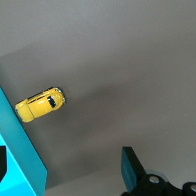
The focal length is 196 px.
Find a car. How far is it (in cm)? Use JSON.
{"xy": [41, 104], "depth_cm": 39.4}
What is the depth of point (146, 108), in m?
0.431
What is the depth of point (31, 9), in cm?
39.5
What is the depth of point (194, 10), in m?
0.384
